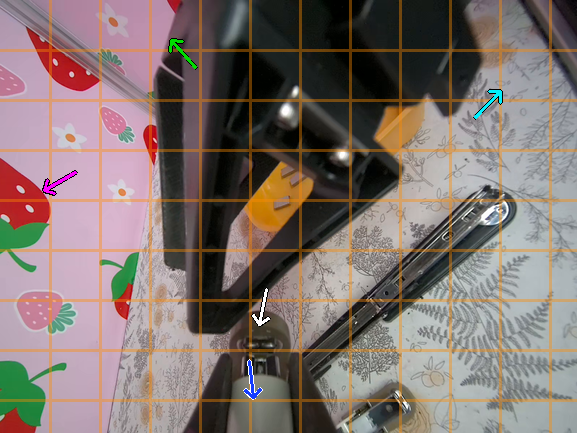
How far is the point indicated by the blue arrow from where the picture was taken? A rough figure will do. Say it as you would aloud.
Seven centimetres.

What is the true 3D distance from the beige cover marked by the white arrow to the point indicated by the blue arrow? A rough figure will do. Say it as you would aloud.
Three centimetres.

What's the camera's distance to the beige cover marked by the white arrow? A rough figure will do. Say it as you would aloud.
Ten centimetres.

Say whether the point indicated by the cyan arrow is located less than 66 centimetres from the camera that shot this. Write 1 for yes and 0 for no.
1

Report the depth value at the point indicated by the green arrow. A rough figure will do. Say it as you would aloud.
Eight centimetres.

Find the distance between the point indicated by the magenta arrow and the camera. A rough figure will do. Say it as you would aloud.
Forty-four centimetres.

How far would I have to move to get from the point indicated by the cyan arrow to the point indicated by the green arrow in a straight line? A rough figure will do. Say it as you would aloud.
Thirty-three centimetres.

